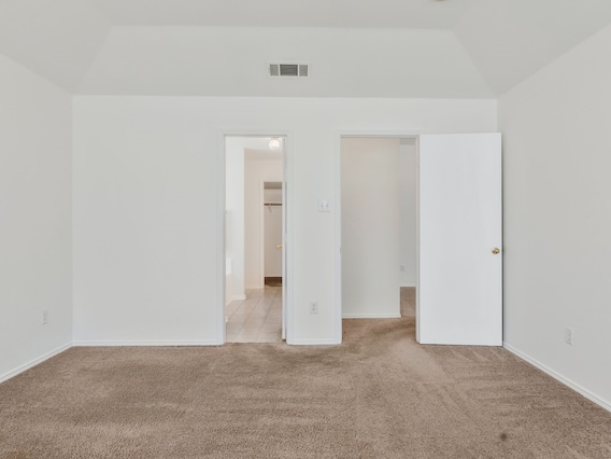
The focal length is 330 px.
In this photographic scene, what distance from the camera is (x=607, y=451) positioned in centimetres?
164

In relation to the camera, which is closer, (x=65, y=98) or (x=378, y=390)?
(x=378, y=390)

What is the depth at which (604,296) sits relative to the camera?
6.78 feet

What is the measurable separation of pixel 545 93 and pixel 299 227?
2325mm

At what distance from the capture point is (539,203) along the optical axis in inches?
104

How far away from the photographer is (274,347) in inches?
126

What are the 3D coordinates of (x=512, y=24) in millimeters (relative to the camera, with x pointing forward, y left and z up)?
(2376, -1510, 1491)

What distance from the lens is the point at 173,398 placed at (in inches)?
89.1

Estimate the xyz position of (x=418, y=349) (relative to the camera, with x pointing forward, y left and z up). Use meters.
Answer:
(3.06, -1.06, -1.11)

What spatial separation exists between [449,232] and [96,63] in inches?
139

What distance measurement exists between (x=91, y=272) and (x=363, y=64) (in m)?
3.18

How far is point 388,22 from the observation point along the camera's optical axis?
2.66 meters

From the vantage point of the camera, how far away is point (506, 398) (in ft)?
7.14

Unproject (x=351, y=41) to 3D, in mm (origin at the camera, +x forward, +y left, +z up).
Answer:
(2812, -391, 1587)

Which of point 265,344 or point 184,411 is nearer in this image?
point 184,411

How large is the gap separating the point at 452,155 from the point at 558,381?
2.02 meters

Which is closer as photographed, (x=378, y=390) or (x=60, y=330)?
(x=378, y=390)

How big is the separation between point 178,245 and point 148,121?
1.22 metres

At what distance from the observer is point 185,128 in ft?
10.7

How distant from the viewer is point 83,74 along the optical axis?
3.07 meters

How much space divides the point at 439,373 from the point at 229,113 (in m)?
2.95

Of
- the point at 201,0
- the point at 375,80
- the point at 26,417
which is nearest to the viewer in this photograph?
the point at 26,417

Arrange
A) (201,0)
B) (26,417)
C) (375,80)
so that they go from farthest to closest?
(375,80)
(201,0)
(26,417)
